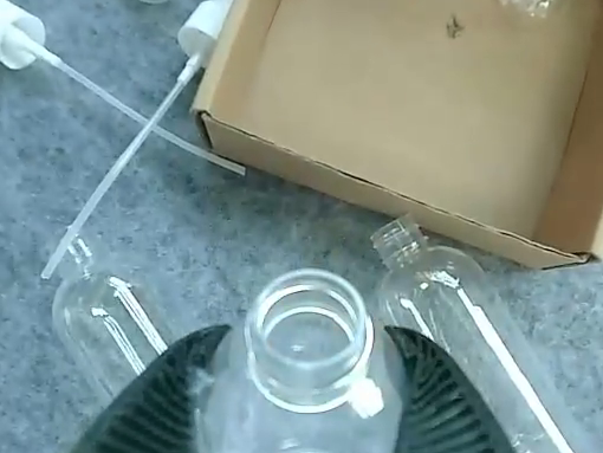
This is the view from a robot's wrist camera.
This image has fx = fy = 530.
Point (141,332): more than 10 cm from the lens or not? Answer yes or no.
yes

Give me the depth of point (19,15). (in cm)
Around 21.8 cm.

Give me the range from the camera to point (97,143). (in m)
Looks like 0.227 m.

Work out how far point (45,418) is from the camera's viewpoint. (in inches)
Point (45,418) sits about 8.1 in away.

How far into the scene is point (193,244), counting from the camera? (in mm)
Estimated at 221 mm.

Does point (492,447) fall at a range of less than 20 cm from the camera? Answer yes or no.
yes

